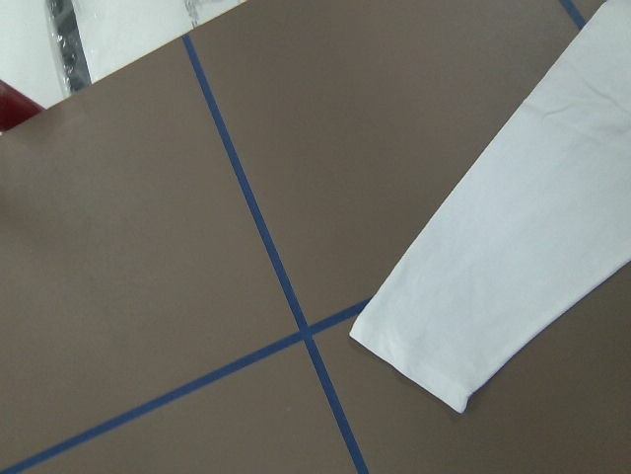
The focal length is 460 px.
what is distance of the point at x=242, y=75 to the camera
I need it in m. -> 0.551 m
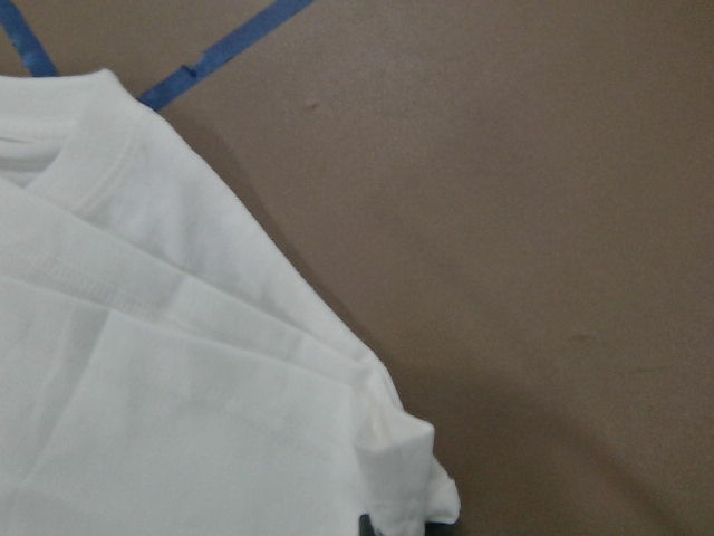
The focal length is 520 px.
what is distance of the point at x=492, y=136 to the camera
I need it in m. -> 0.183 m
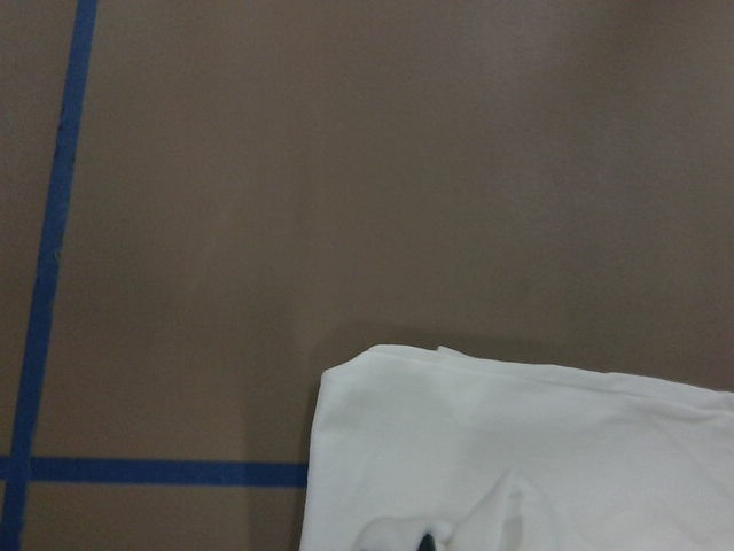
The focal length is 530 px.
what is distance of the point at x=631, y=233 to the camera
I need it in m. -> 0.269 m
